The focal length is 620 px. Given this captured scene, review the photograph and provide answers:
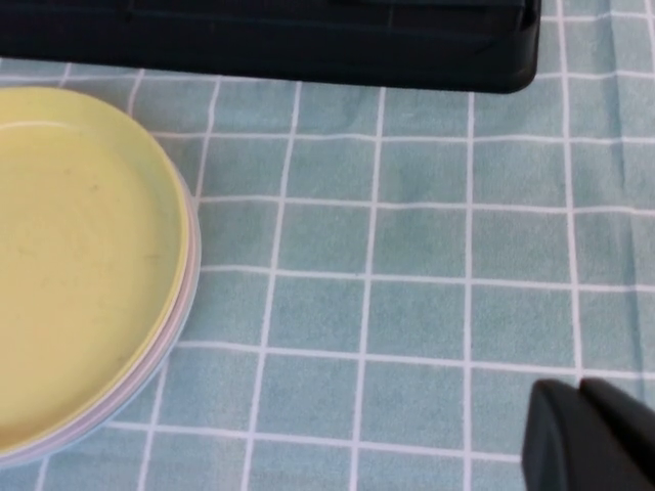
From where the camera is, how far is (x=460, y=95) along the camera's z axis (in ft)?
1.122

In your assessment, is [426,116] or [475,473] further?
[426,116]

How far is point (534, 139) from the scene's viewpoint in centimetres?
32.7

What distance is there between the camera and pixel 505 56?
319 mm

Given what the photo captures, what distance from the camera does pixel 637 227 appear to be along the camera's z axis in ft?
0.998

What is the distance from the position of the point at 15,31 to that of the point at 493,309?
319 millimetres

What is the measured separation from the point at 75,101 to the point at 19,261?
0.090m

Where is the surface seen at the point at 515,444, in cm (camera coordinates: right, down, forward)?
(8.6, 8.5, 27.5)

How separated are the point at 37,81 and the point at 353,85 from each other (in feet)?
0.632

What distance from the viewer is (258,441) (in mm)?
287

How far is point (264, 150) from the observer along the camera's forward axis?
1.120ft

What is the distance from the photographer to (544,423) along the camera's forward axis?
102mm

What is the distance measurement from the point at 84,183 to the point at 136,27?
0.308 feet

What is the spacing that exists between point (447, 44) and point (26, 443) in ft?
0.883

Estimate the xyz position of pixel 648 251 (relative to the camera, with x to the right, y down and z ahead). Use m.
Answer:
(0.158, -0.001, 0.299)

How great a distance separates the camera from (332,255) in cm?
31.5

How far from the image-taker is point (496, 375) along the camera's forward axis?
28.6cm

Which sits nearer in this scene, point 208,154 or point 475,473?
point 475,473

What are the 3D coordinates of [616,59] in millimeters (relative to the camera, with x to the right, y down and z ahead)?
(162, -106, 340)

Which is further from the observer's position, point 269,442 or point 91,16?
point 91,16

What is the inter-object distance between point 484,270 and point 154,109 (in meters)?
0.207
